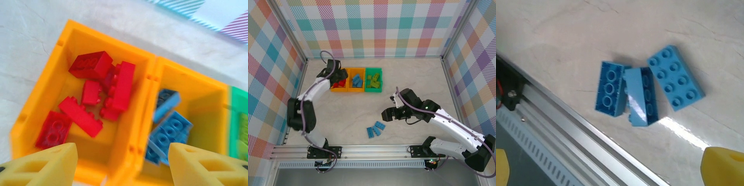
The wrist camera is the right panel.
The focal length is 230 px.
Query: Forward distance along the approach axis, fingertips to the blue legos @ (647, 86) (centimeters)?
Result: Around 15.8 cm forward.
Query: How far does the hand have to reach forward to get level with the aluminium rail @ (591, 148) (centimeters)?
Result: Roughly 18.1 cm.
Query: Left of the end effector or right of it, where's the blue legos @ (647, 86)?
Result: Right, I think.
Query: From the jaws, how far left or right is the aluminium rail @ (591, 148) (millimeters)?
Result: Roughly 15 mm to the left.
